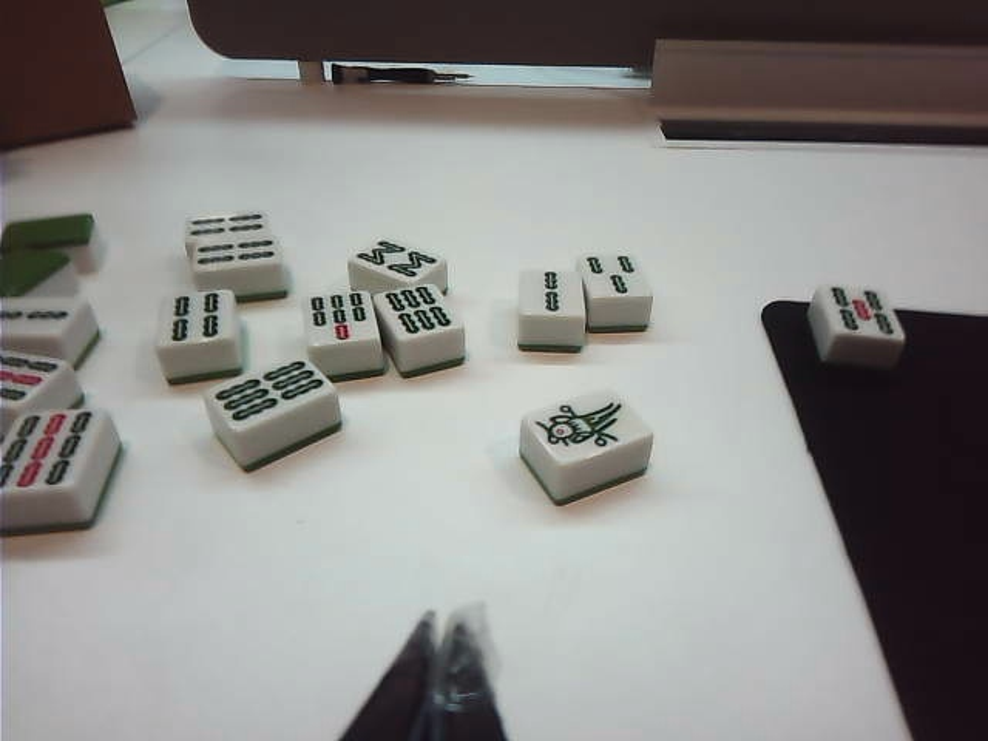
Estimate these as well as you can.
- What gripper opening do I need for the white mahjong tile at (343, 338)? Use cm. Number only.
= 3
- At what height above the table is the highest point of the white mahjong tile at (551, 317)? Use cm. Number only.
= 2
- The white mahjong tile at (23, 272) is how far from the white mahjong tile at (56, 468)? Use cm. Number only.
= 17
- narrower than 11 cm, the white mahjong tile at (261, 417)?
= yes
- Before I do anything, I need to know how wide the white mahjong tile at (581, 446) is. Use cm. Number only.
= 5
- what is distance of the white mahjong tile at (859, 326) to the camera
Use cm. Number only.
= 33
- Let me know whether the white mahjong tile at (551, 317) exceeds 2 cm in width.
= yes
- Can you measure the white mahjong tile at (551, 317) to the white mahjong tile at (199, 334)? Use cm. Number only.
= 16
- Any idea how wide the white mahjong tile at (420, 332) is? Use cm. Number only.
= 4
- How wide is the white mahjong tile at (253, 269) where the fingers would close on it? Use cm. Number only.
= 5
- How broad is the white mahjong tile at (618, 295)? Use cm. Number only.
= 3
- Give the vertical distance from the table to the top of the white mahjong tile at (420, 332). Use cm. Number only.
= 2
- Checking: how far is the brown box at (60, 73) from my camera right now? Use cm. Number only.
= 54
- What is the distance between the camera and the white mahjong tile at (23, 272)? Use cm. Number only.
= 37
